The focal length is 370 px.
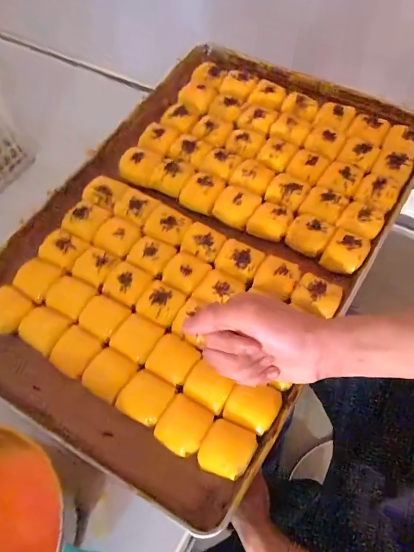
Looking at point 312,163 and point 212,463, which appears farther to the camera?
point 312,163

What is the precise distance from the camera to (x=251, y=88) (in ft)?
1.985

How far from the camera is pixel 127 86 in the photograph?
0.685 metres

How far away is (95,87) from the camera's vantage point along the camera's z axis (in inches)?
28.10

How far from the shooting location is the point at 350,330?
293mm

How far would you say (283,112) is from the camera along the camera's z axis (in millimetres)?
568

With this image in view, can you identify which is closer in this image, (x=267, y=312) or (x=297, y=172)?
(x=267, y=312)

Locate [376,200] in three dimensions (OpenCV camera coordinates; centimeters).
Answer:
(21.4, -9.1, 47.9)

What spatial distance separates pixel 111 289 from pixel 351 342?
27.9 cm

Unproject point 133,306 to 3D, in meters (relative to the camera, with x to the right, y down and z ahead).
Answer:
(-0.084, 0.038, 0.443)

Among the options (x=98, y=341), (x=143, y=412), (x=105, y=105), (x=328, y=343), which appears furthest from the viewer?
(x=105, y=105)

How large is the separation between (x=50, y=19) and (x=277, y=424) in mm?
986

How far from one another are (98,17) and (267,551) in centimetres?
104.3

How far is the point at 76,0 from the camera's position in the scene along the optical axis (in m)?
0.916

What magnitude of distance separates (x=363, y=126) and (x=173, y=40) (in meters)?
0.575

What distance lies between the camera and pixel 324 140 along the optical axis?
0.527 m

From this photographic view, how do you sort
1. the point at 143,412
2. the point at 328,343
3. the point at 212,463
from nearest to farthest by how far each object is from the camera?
the point at 328,343 → the point at 212,463 → the point at 143,412

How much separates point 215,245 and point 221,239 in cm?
1.1

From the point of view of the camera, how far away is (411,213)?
539mm

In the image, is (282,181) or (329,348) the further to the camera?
(282,181)

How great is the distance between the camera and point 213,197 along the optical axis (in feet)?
1.665

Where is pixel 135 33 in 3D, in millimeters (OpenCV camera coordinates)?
(-147, -506, 940)

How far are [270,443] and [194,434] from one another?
0.076 metres
